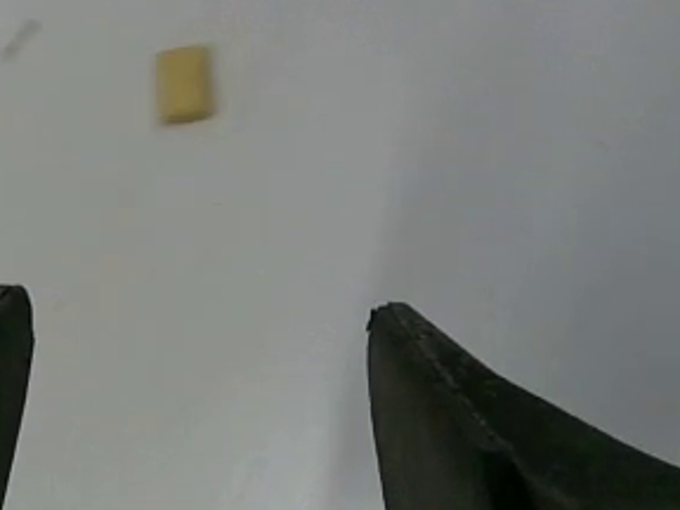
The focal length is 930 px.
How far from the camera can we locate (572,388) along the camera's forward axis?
1.223 ft

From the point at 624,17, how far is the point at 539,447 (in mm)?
351

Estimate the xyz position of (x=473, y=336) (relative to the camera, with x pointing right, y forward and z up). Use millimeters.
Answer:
(52, 382, -32)

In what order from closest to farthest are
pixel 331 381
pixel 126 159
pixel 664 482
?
pixel 664 482
pixel 331 381
pixel 126 159

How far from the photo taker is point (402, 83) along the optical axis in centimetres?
41.0

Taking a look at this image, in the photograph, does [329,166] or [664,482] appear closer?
[664,482]

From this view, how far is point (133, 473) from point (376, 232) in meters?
0.144

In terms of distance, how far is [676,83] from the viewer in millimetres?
393

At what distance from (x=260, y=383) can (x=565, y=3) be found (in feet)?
0.684

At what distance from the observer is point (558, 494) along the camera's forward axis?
0.073 meters

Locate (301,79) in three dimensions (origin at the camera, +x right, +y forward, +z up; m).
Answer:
(-0.018, 0.417, 0.080)

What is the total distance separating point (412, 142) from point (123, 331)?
150 millimetres

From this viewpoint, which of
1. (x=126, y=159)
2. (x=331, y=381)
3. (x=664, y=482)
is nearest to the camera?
(x=664, y=482)

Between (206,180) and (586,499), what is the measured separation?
353 millimetres

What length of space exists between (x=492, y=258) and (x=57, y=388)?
0.195 m

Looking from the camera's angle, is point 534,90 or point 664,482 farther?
point 534,90

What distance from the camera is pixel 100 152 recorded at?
423mm

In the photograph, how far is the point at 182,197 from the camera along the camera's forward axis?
41.3 centimetres

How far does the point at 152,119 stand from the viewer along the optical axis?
0.423m

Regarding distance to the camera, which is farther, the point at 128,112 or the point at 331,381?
the point at 128,112

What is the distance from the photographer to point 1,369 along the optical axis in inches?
5.14

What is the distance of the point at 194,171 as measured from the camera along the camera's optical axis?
41.5 centimetres

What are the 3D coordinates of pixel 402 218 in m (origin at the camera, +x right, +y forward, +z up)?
(0.025, 0.397, 0.016)
